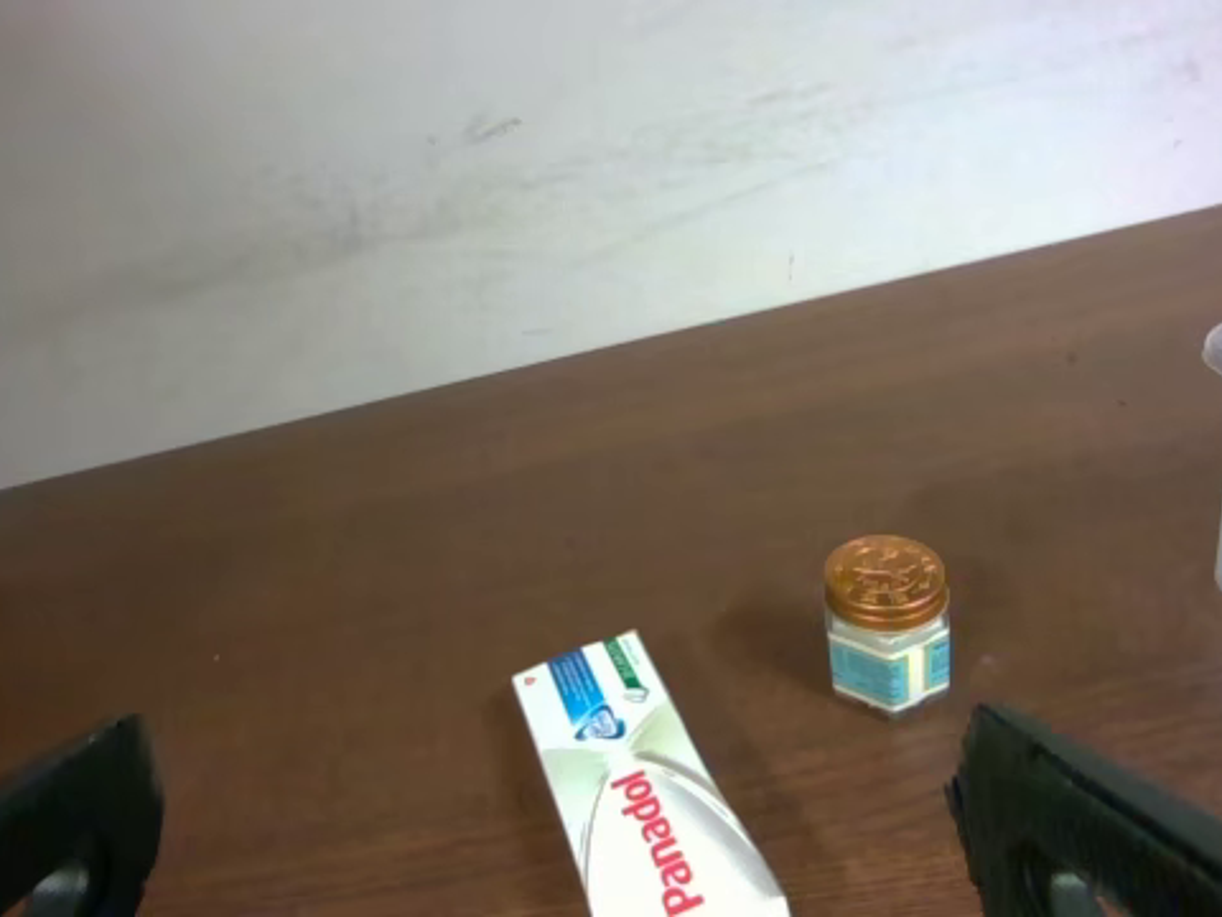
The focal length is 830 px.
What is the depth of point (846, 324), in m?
0.566
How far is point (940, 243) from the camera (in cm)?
59.6
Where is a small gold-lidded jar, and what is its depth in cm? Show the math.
Position in the image: (882, 571)
Edge pixels: (887, 536), (887, 711)
Apparent size = 711 − 536 = 175 px
Real size ≈ 6.1 cm
Distance from the camera = focal length × real size / apparent size = 830 × 6.1 / 175 = 28.9 cm
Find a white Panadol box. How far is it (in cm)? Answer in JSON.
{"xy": [668, 857], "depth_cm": 23.4}
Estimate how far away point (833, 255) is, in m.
0.602
